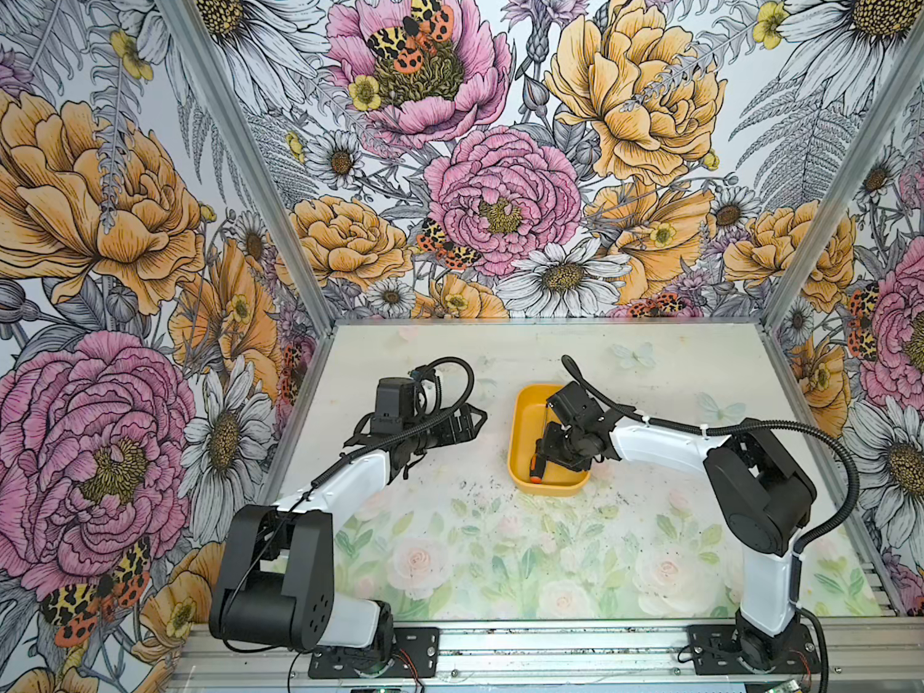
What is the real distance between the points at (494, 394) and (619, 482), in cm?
34.7
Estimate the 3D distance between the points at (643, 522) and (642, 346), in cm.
45.9
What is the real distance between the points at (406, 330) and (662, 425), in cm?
81.2
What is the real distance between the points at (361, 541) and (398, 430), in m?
0.301
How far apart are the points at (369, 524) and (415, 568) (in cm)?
13.1
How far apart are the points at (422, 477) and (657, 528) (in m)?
0.477
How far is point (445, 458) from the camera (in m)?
0.977
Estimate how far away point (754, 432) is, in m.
0.539
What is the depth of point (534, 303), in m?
1.240
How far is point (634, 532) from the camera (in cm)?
88.1
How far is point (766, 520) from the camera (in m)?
0.502
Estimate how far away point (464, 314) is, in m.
1.272
